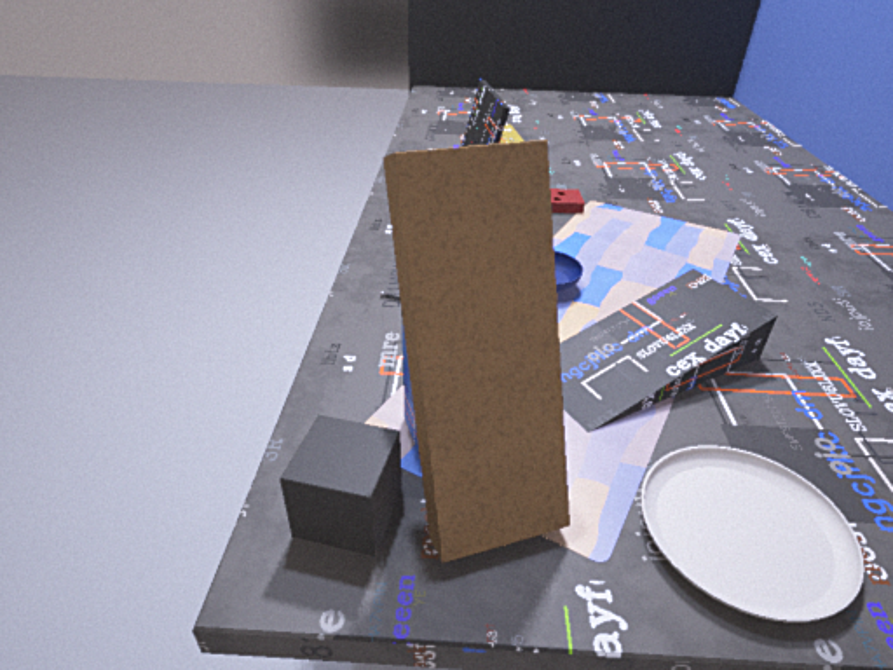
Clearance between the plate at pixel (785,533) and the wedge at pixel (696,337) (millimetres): 55
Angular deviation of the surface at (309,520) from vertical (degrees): 0
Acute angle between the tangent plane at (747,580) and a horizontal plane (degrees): 0
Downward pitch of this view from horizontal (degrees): 35
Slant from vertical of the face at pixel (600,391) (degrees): 77
